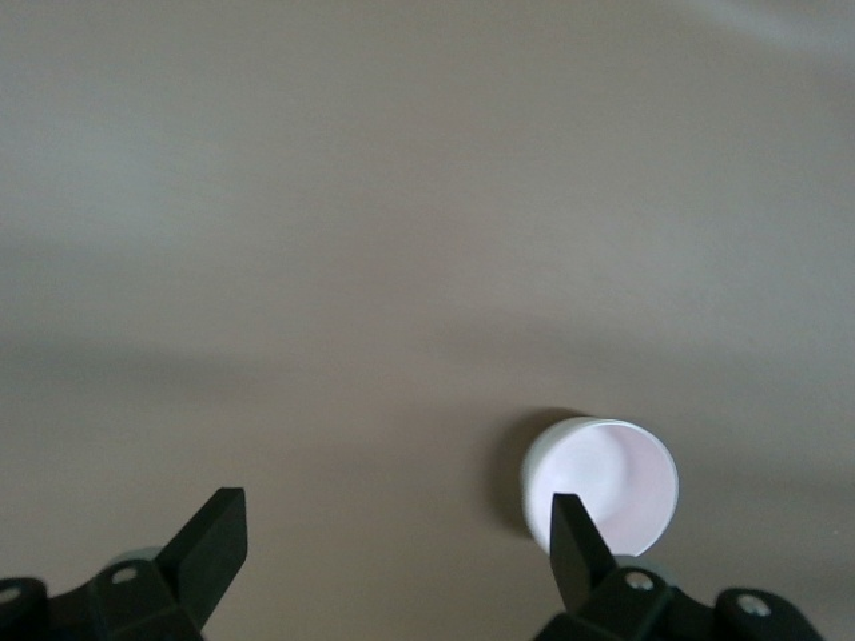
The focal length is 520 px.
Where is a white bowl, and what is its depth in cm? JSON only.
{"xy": [609, 461], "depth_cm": 40.6}
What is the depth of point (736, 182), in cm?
42.4
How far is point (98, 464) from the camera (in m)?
0.383
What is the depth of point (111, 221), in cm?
36.6
